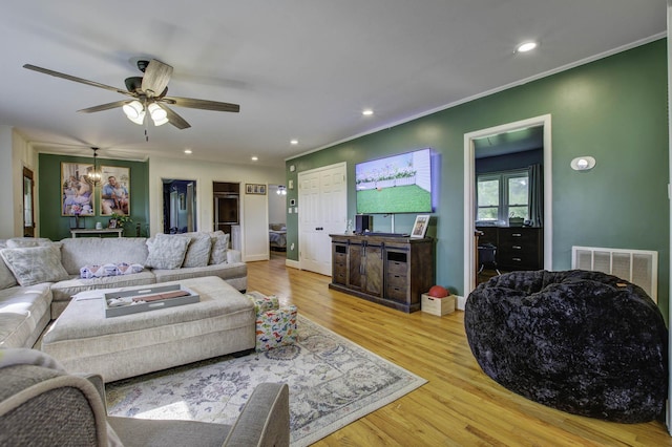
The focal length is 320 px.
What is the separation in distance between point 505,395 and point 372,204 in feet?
10.6

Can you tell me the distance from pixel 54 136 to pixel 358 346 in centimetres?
600

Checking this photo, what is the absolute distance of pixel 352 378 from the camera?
2213 mm

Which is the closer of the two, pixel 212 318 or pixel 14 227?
pixel 212 318

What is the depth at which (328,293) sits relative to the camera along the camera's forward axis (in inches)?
183

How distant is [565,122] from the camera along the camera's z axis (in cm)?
296

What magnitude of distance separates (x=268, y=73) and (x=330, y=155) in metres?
3.00

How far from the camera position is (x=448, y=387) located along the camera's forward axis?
211 cm

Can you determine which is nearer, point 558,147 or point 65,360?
point 65,360

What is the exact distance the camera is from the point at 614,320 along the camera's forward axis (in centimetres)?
173

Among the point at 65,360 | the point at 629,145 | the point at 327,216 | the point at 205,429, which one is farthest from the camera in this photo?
the point at 327,216

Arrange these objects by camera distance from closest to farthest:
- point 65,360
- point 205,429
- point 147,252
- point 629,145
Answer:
point 205,429, point 65,360, point 629,145, point 147,252

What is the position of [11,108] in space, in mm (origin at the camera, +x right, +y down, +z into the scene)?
(-3950, -1398, 3889)

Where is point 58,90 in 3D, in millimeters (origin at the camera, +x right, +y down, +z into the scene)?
(-2910, -1392, 3352)

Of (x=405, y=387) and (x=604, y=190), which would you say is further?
(x=604, y=190)

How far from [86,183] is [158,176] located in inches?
62.9

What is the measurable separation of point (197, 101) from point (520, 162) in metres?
6.13

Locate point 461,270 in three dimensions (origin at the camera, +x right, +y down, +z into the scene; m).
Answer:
(1.49, 0.56, 3.80)

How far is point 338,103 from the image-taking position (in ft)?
12.6

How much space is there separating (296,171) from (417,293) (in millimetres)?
4186

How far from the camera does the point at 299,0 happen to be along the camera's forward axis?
6.56 ft

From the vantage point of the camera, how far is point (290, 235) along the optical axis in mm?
7273

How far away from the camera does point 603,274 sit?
217 cm
